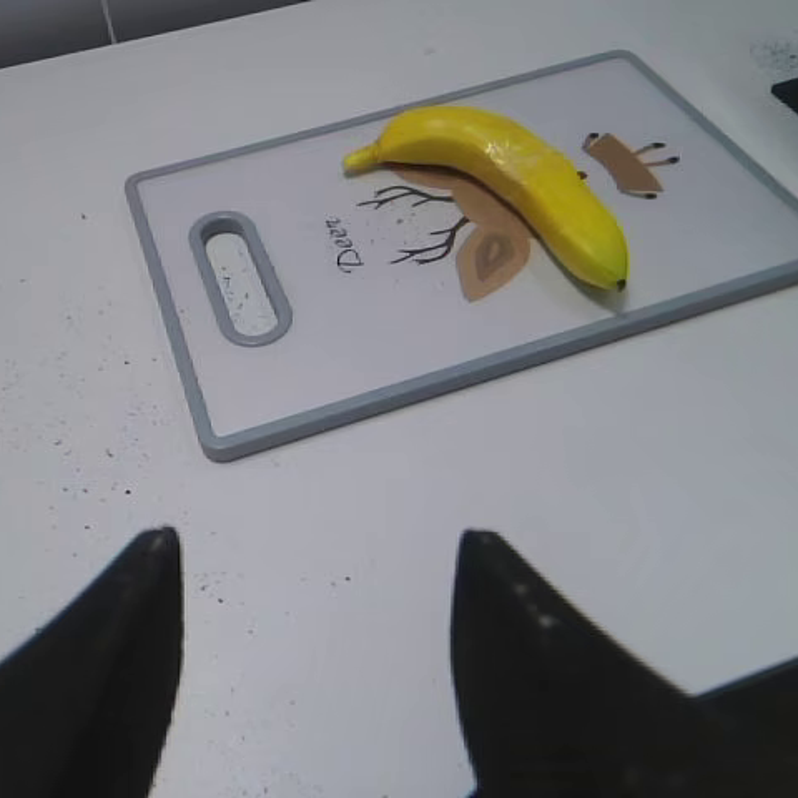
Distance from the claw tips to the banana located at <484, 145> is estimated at 40.6 centimeters.
